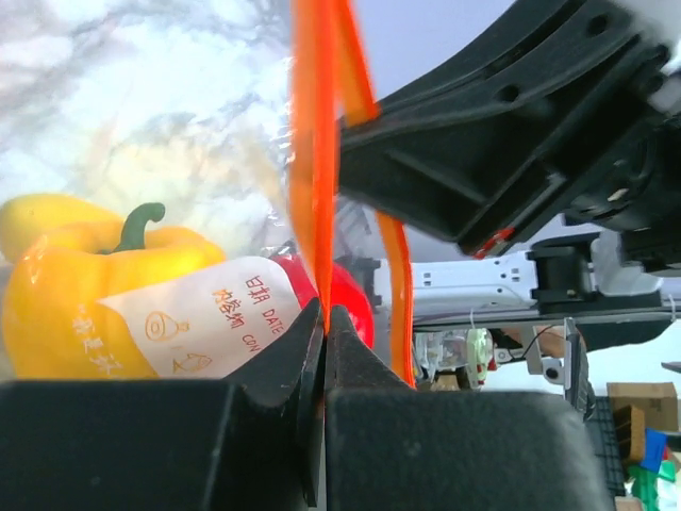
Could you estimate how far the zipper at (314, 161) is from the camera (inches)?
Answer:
The depth is 5.6 in.
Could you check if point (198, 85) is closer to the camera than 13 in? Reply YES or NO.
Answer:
NO
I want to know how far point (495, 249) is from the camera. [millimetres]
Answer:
Depth: 182 mm.
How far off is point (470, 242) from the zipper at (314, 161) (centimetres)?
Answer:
About 8.1 cm, straight-line.
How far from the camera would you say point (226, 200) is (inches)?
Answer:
It's about 21.0 in away.
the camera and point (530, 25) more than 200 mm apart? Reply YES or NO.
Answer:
NO
